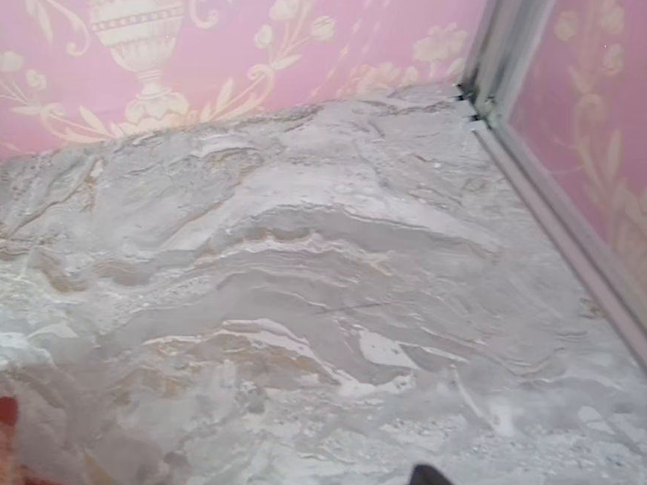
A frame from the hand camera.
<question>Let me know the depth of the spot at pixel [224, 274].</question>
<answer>Approx. 37.9 cm.</answer>
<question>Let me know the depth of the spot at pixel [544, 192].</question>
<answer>Approx. 48.6 cm.</answer>
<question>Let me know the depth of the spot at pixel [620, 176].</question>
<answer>Approx. 43.1 cm.</answer>
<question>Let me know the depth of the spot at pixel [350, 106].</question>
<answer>Approx. 50.9 cm.</answer>
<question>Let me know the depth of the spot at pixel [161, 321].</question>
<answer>Approx. 34.8 cm.</answer>
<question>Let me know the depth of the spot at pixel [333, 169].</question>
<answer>Approx. 45.5 cm.</answer>
